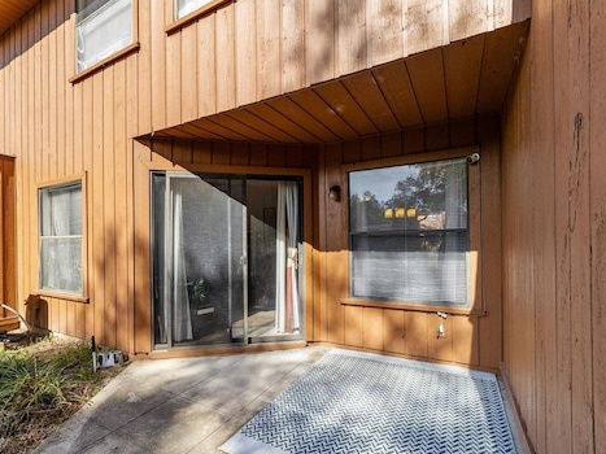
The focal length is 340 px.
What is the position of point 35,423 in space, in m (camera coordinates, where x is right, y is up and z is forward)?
(-1.83, -1.35, 2.02)

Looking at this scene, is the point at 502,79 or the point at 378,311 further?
the point at 378,311

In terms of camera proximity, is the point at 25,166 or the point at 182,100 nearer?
the point at 182,100

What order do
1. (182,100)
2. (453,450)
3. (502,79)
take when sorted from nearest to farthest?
(453,450), (502,79), (182,100)

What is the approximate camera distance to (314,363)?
10.9 ft

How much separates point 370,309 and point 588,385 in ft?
8.27

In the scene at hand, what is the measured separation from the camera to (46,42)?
14.2 feet

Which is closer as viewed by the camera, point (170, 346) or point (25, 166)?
point (170, 346)

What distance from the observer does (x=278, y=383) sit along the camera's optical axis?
9.34 feet

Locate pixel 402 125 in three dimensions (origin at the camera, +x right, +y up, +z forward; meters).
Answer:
(0.93, 0.96, 3.41)

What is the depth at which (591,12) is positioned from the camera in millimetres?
1187

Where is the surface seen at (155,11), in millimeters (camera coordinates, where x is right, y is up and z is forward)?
(-1504, 2167, 3313)

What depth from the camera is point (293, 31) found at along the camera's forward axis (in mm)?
2583

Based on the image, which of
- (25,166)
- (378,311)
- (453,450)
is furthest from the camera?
(25,166)

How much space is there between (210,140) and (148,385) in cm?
250

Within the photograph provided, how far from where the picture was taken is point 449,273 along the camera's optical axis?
3.39 m

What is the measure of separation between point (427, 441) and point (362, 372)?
1073mm

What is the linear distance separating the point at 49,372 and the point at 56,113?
3336mm

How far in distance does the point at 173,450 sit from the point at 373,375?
6.11ft

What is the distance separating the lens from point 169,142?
3.48 metres

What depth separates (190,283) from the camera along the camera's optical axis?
350cm

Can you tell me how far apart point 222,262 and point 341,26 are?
241 cm

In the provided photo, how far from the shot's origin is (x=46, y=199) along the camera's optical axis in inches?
164
